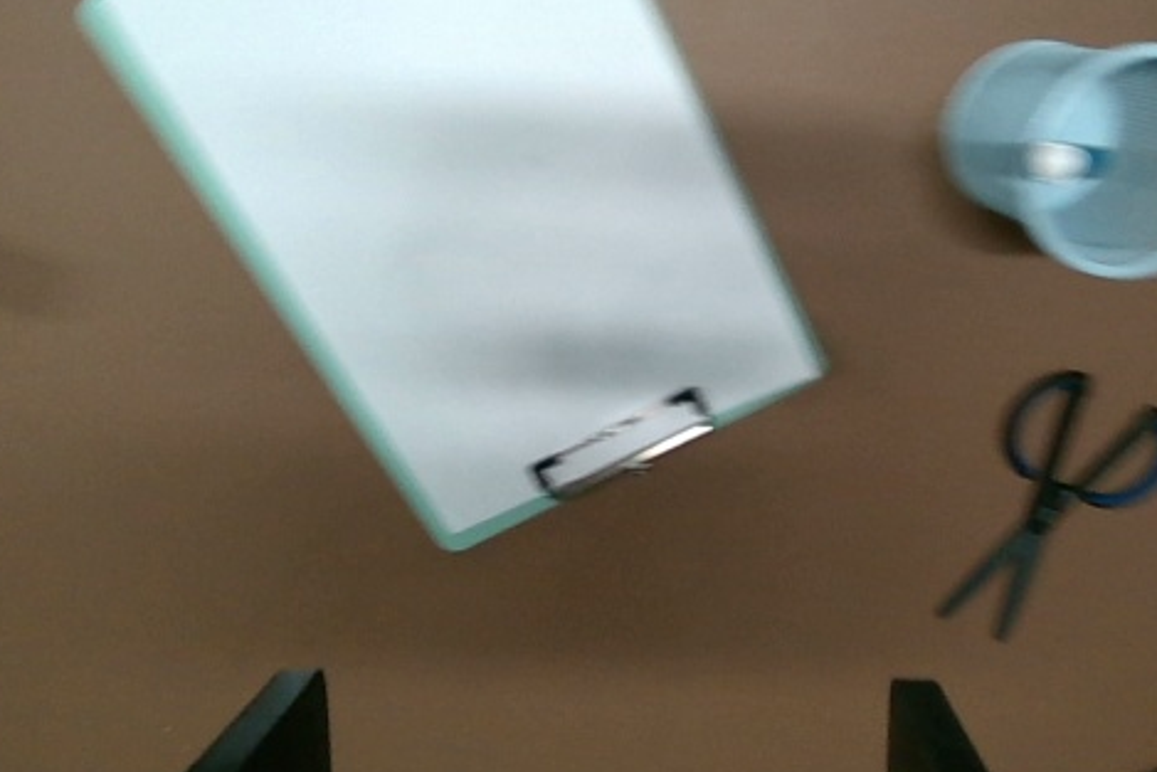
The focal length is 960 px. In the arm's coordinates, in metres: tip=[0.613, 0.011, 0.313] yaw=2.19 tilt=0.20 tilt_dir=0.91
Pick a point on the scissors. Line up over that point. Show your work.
Scissors: at (1057, 501)
Spot straight below the gripper: (611, 281)
Offset right in the picture ≈ 0.238 m
Offset up in the picture ≈ -0.129 m
Picture right, in the arm's axes = (cos(yaw), sin(yaw)) = (cos(2.19), sin(2.19)) = (-0.580, 0.814)
Picture up, in the arm's axes = (-sin(yaw), cos(yaw)) = (-0.814, -0.580)
Move = offset right × picture right + offset up × picture up = 0.238 × (-0.580, 0.814) + (-0.129) × (-0.814, -0.580) = (-0.033, 0.269) m
Goal = tip + move = (0.613, 0.011) + (-0.033, 0.269) = (0.580, 0.280) m
Length of the move = √((-0.033)² + 0.269²) = 0.271 m
Lined up to begin with (within 0.02 m)? 0.271 ≥ 0.02, so no
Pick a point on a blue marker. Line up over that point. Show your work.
Blue marker: at (1066, 161)
Spot straight below the gripper: (611, 281)
Offset right in the picture ≈ 0.166 m
Offset up in the picture ≈ 0.067 m
Picture right, in the arm's axes = (cos(yaw), sin(yaw)) = (cos(2.19), sin(2.19)) = (-0.580, 0.814)
Picture up, in the arm's axes = (-sin(yaw), cos(yaw)) = (-0.814, -0.580)
Move = offset right × picture right + offset up × picture up = 0.166 × (-0.580, 0.814) + 0.067 × (-0.814, -0.580) = (-0.151, 0.096) m
Goal = tip + move = (0.613, 0.011) + (-0.151, 0.096) = (0.462, 0.107) m
Length of the move = √((-0.151)² + 0.096²) = 0.179 m
Lined up to begin with (within 0.02 m)? 0.179 ≥ 0.02, so no
